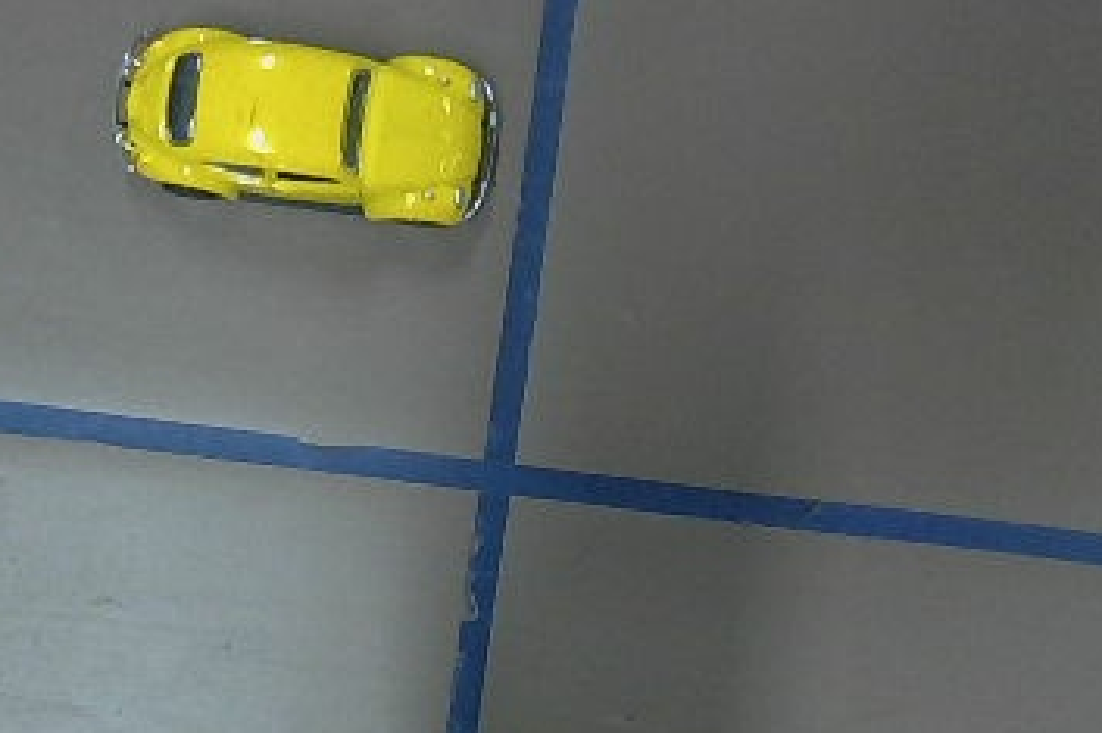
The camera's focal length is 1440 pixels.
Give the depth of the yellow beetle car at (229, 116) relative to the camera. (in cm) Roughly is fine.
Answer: 42 cm
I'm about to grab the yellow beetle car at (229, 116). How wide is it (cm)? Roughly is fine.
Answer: 4 cm
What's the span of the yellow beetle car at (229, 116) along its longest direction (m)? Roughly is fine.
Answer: 0.11 m
